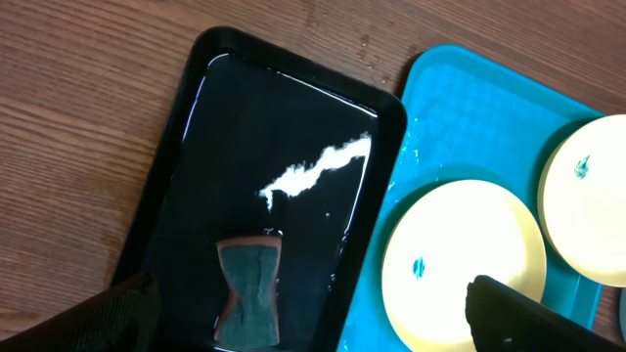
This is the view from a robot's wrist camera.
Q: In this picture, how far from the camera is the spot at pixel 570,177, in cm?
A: 35.4
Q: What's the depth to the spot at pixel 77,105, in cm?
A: 25.8
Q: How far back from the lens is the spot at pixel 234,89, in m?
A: 0.280
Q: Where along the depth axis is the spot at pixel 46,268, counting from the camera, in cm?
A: 25.5
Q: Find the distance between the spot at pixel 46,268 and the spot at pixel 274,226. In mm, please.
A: 186
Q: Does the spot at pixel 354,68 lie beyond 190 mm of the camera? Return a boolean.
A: True
